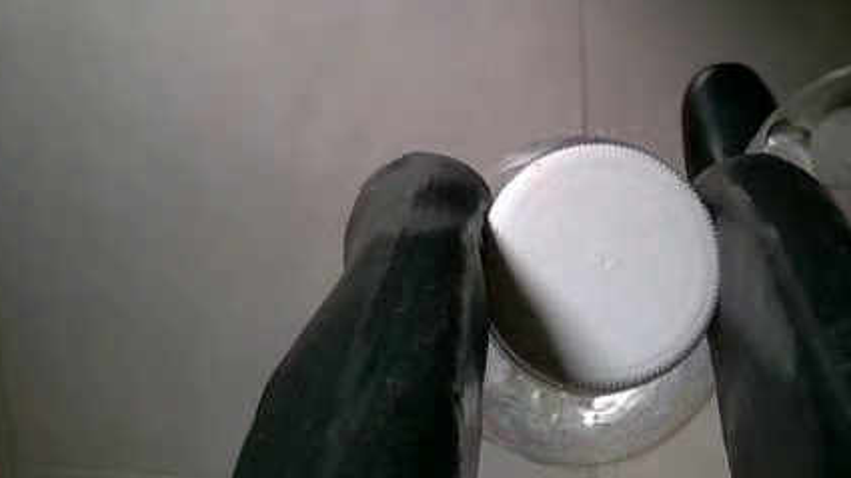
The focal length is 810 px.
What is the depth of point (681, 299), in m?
0.085
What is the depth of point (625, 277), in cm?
8.6
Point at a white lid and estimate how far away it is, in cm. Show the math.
Position in the image: (603, 257)
Opposite edges: (603, 143), (603, 389)
Span in pixels = 389 − 143 = 246 px
True span ≈ 2.7 cm
Distance from the camera = focal length × true span ÷ span in pixels = 810 × 2.7 ÷ 246 = 8.9 cm
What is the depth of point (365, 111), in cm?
68.7
